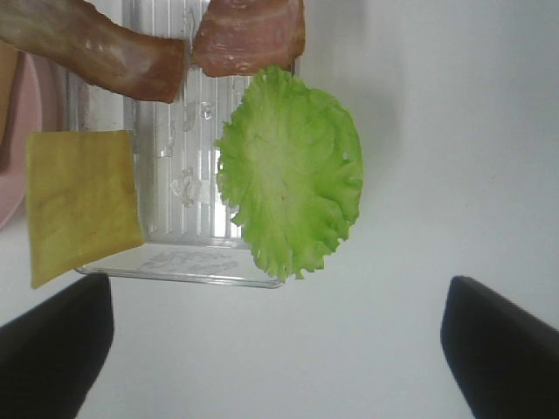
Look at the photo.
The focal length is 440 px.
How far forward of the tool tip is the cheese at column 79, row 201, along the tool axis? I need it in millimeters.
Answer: 136
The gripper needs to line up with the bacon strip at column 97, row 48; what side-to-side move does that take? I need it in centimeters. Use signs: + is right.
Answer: -10.5
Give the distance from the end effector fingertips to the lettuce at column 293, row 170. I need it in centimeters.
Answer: 11.6
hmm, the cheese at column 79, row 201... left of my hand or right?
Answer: left
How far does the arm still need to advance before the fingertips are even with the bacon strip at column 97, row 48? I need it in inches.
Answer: 7.0
